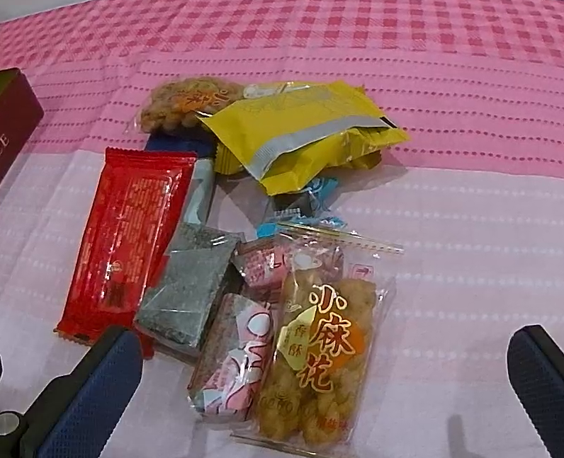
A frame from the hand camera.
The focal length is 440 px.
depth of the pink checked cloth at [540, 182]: 0.23 m.
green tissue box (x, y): Not in this picture.
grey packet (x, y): [189, 289]
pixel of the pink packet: [232, 359]
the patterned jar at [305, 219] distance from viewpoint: Not in frame.
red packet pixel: [129, 236]
